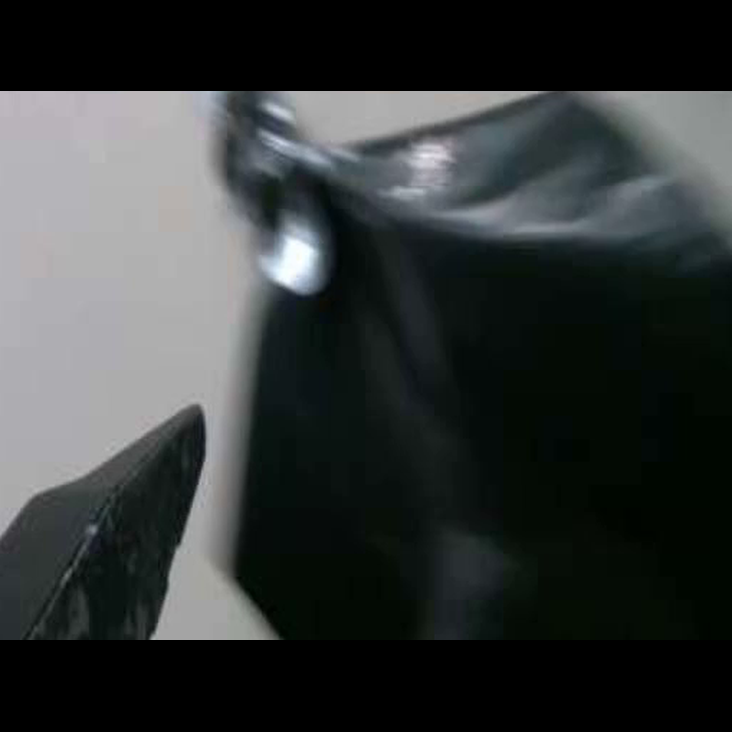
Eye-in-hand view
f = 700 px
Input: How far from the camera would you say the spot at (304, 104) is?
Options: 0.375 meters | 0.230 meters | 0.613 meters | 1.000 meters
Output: 0.375 meters
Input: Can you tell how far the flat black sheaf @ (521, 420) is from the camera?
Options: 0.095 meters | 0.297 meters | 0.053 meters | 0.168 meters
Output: 0.297 meters
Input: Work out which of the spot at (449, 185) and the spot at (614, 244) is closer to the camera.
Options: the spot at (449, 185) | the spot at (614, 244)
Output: the spot at (614, 244)
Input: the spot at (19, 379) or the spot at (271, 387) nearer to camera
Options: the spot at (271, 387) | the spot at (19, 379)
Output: the spot at (271, 387)
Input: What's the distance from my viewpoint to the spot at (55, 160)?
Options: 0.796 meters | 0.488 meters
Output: 0.488 meters
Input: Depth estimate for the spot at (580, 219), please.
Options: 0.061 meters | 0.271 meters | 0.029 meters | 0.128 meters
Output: 0.271 meters
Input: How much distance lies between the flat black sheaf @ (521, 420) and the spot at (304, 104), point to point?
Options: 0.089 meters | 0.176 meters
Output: 0.176 meters
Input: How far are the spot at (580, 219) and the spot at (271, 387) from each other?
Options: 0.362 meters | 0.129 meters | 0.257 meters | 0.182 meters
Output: 0.182 meters
